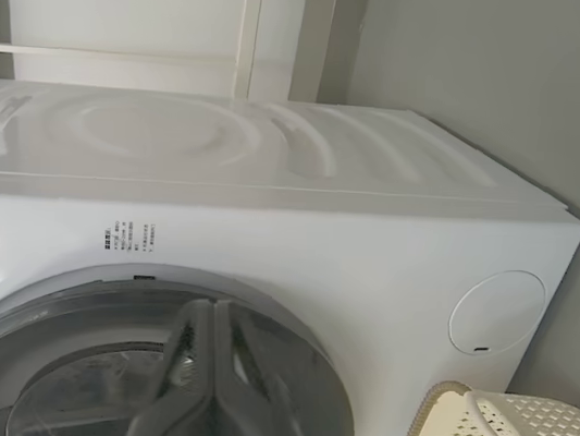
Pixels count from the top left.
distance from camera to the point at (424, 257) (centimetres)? 52.2 cm
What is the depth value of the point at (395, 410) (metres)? 0.617 m
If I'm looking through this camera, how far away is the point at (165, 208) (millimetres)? 444 mm
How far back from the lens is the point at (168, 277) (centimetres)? 45.4 cm
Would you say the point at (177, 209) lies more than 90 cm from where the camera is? no
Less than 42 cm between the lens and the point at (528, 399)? no
